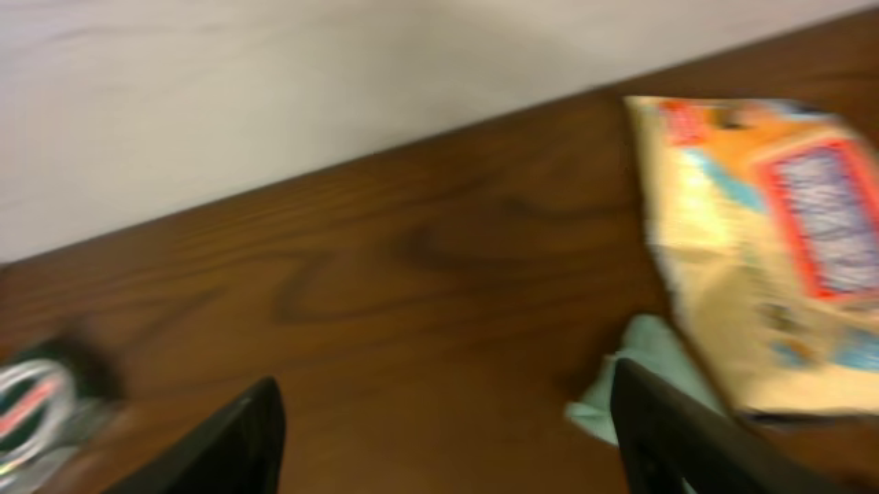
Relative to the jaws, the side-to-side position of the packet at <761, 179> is twenty-one centimetres to the right.
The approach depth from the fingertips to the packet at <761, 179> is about twenty-one centimetres.
